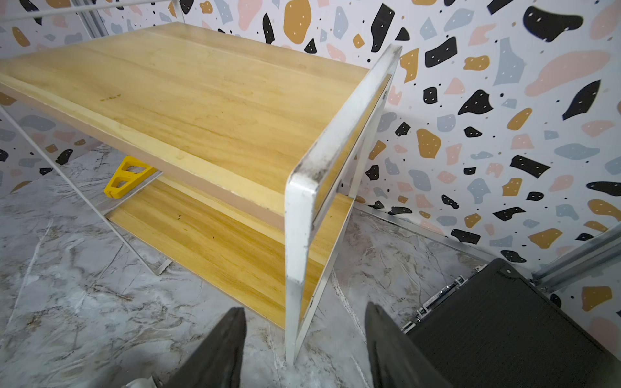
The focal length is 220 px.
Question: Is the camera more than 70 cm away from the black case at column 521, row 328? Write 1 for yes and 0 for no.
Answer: 0

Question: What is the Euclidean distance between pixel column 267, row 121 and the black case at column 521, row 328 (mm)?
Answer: 461 mm.

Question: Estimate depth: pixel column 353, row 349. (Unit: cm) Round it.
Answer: 35 cm.

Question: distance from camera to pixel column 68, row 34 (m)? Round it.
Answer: 0.55 m.

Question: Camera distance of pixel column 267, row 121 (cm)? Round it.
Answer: 15 cm.

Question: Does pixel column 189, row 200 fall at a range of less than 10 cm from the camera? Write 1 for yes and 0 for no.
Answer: 0

